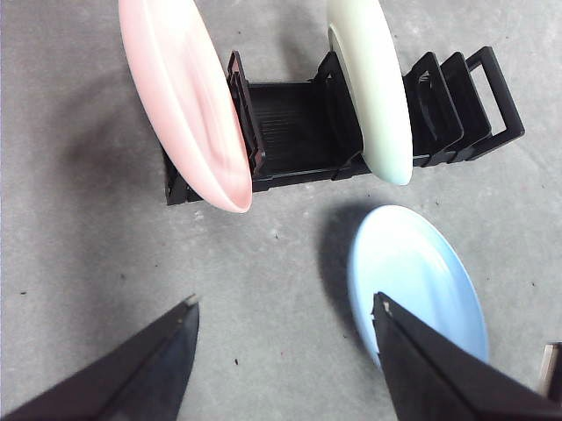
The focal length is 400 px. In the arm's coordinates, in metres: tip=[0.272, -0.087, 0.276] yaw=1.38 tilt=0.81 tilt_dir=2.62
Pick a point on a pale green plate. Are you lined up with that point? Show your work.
Pale green plate: at (373, 87)
Spot straight below the gripper: (195, 354)
Offset right in the image ≈ 0.093 m
Offset up in the image ≈ 0.175 m
Image right, in the arm's axes = (cos(yaw), sin(yaw)) = (cos(1.38), sin(1.38)) = (0.190, 0.982)
Image up, in the arm's axes = (-sin(yaw), cos(yaw)) = (-0.982, 0.190)
Move = offset right * image right + offset up * image up = 0.093 * (0.190, 0.982) + 0.175 * (-0.982, 0.190) = (-0.154, 0.125) m
Target = tip + move = (0.272, -0.087) + (-0.154, 0.125) = (0.118, 0.038) m
Distance to move = sqrt((-0.154)^2 + 0.125^2) = 0.198 m
Lined up (within 0.02 m)? 0.198 >= 0.02, so no
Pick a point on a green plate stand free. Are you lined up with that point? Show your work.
Green plate stand free: at (457, 97)
Spot straight below the gripper: (195, 354)
Offset right in the image ≈ 0.272 m
Offset up in the image ≈ 0.286 m
Image right, in the arm's axes = (cos(yaw), sin(yaw)) = (cos(1.38), sin(1.38)) = (0.190, 0.982)
Image up, in the arm's axes = (-sin(yaw), cos(yaw)) = (-0.982, 0.190)
Move = offset right * image right + offset up * image up = 0.272 * (0.190, 0.982) + 0.286 * (-0.982, 0.190) = (-0.229, 0.321) m
Target = tip + move = (0.272, -0.087) + (-0.229, 0.321) = (0.043, 0.234) m
Distance to move = sqrt((-0.229)^2 + 0.321^2) = 0.394 m
Lined up (within 0.02 m)? 0.394 >= 0.02, so no
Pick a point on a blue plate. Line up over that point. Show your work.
Blue plate: at (408, 273)
Spot straight below the gripper: (195, 354)
Offset right in the image ≈ 0.226 m
Offset up in the image ≈ 0.087 m
Image right, in the arm's axes = (cos(yaw), sin(yaw)) = (cos(1.38), sin(1.38)) = (0.190, 0.982)
Image up, in the arm's axes = (-sin(yaw), cos(yaw)) = (-0.982, 0.190)
Move = offset right * image right + offset up * image up = 0.226 * (0.190, 0.982) + 0.087 * (-0.982, 0.190) = (-0.042, 0.238) m
Target = tip + move = (0.272, -0.087) + (-0.042, 0.238) = (0.230, 0.151) m
Distance to move = sqrt((-0.042)^2 + 0.238^2) = 0.242 m
Lined up to begin with (within 0.02 m)? 0.242 >= 0.02, so no
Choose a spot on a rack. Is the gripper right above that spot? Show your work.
Rack: at (290, 132)
Spot straight below the gripper: (195, 354)
Offset right in the image ≈ 0.080 m
Offset up in the image ≈ 0.228 m
Image right, in the arm's axes = (cos(yaw), sin(yaw)) = (cos(1.38), sin(1.38)) = (0.190, 0.982)
Image up, in the arm's axes = (-sin(yaw), cos(yaw)) = (-0.982, 0.190)
Move = offset right * image right + offset up * image up = 0.080 * (0.190, 0.982) + 0.228 * (-0.982, 0.190) = (-0.209, 0.122) m
Target = tip + move = (0.272, -0.087) + (-0.209, 0.122) = (0.063, 0.035) m
Distance to move = sqrt((-0.209)^2 + 0.122^2) = 0.242 m
Lined up (within 0.02 m)? 0.242 >= 0.02, so no
